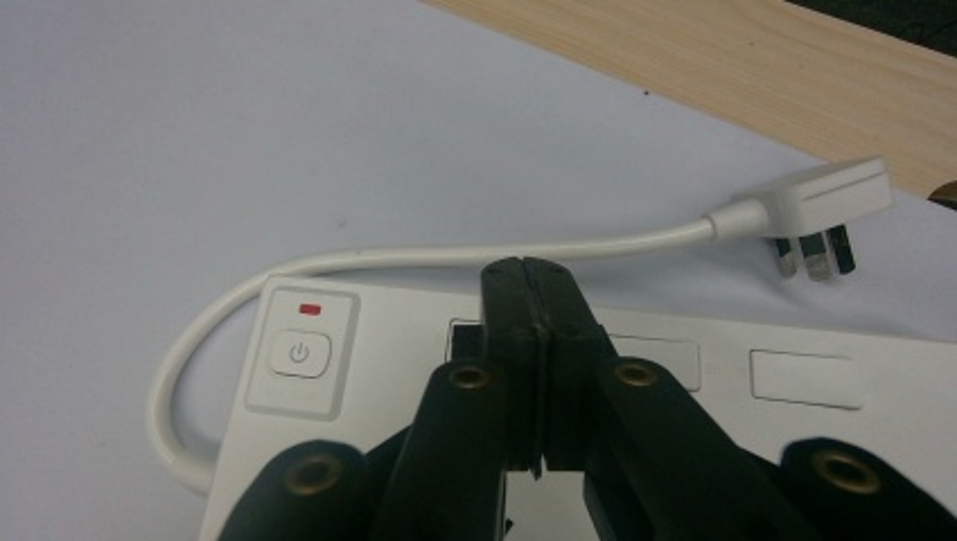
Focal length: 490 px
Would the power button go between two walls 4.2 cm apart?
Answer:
yes
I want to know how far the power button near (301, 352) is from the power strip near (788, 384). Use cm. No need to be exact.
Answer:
14 cm
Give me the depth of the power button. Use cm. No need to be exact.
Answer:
15 cm
